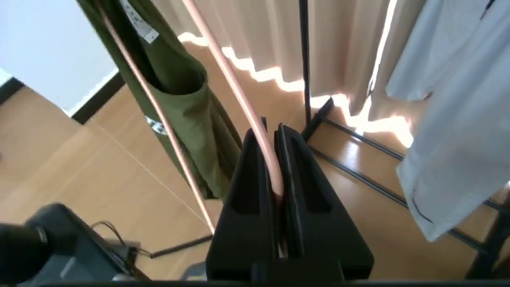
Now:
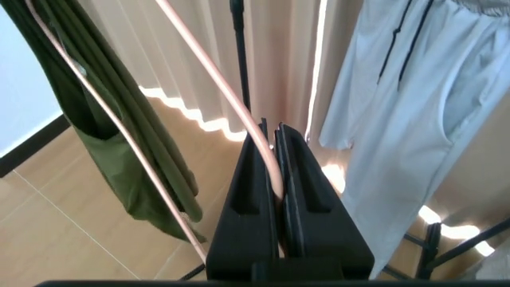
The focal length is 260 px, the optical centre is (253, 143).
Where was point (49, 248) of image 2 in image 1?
[125, 186]
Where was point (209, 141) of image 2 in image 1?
[261, 92]
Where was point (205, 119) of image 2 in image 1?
[257, 69]
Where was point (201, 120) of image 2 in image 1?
[253, 70]
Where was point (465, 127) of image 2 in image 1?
out of view
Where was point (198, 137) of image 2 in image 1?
[249, 88]
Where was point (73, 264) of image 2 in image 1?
[145, 201]
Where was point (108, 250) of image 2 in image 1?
[173, 192]
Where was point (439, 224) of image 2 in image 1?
out of view
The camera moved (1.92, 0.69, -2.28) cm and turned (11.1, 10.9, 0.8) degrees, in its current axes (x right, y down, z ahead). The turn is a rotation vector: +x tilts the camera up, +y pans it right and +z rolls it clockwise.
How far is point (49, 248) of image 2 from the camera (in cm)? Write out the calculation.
Same point in image 1: (125, 186)
Lens distortion: small
Without the rotation = (125, 186) rotated by (-11.1, -10.9, -0.8) degrees = (47, 252)
Disparity in y = 252 - 248 = 4 px, too small to triangulate
Estimated depth ≈ 115.0 cm
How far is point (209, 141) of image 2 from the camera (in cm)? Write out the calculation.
Same point in image 1: (261, 92)
Lens distortion: small
Without the rotation = (261, 92) rotated by (-11.1, -10.9, -0.8) degrees = (211, 143)
Disparity in x = 211 - 209 = 2 px, too small to triangulate
Estimated depth ≈ 136.6 cm
